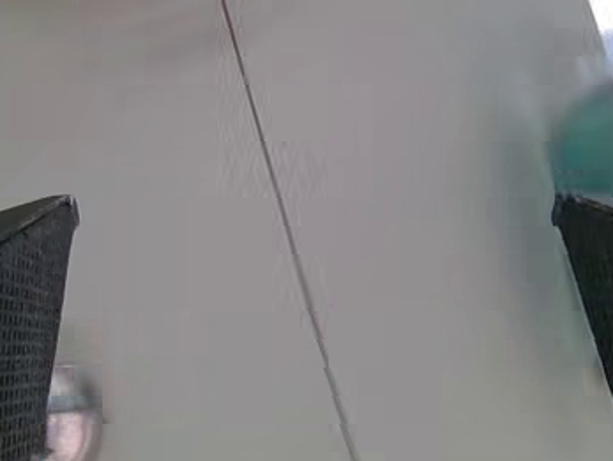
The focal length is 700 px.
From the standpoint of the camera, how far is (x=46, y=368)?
86 millimetres

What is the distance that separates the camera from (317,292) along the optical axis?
0.36 metres

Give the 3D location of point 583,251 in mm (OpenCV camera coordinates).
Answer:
(37, 3, 101)

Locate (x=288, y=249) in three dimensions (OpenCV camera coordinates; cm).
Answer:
(-0.9, 0.9, 34.9)

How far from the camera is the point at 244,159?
0.34m

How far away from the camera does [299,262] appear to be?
0.35m

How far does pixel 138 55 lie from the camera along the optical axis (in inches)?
11.71

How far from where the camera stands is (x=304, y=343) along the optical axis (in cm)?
34.9

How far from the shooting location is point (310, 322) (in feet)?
1.16

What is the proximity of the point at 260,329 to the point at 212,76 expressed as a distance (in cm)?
12.1

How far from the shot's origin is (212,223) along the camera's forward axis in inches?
12.45

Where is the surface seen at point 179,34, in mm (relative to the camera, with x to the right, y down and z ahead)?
(-59, -92, 316)

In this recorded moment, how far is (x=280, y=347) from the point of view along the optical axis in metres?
0.34
